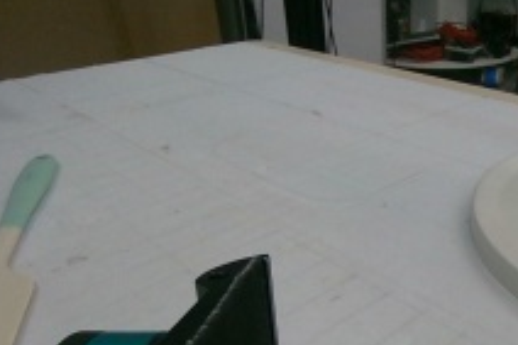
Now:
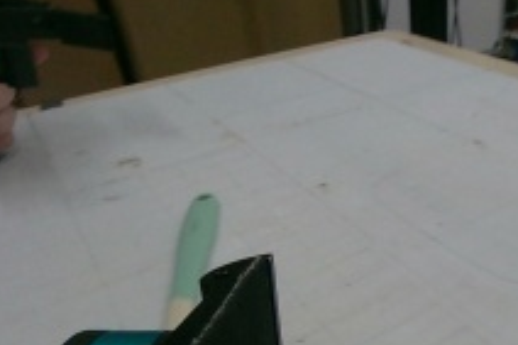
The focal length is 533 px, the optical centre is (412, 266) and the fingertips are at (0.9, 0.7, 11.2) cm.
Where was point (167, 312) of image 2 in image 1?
out of view
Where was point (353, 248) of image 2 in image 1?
[186, 187]
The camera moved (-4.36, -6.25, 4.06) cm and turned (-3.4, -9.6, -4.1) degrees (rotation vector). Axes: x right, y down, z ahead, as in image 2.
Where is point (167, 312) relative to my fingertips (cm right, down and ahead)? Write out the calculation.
Same point in image 1: out of view, so can't triangulate
Depth by eye ~ 24.5 cm
Right of the camera = (x - centre x) * depth / focal length = (167 - 412) * 24.5 / 533 = -11.3 cm
Down from the camera = (y - centre y) * depth / focal length = (312 - 266) * 24.5 / 533 = 2.1 cm
From the fingertips = (right, down, depth) - fingertips = (-11.3, 2.1, 24.5) - (0.9, 0.7, 11.2) = (-12.2, 1.4, 13.3) cm
Is that point where the fingertips would close? no
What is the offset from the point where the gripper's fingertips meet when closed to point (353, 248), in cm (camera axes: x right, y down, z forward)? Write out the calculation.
Same point in image 1: (186, 187)
Lens distortion: small
Corrected for the turn = (186, 187) rotated by (3.4, 9.6, 4.1) degrees = (290, 147)
Disparity in y = 147 - 248 = -101 px
Pixels from centre = 147 - 266 = -119 px
Depth = (focal length * move down - pixels from centre * move ahead) / disparity = (533 * (-6.25) - (-119) * 4.06) / (-101) = (-3331.25 - (-483.14)) / (-101) = -2848.11 / (-101) = 28.2 cm
Right of the camera = (x - centre x) * depth / focal length = (353 - 412) * 28.2 / 533 = -3.1 cm
Down from the camera = (y - centre y) * depth / focal length = (248 - 266) * 28.2 / 533 = -1.0 cm
From the fingertips = (right, down, depth) - fingertips = (-3.1, -1.0, 28.2) - (0.9, 0.7, 11.2) = (-4.0, -1.7, 17.0) cm
Is that point where the fingertips would close? no
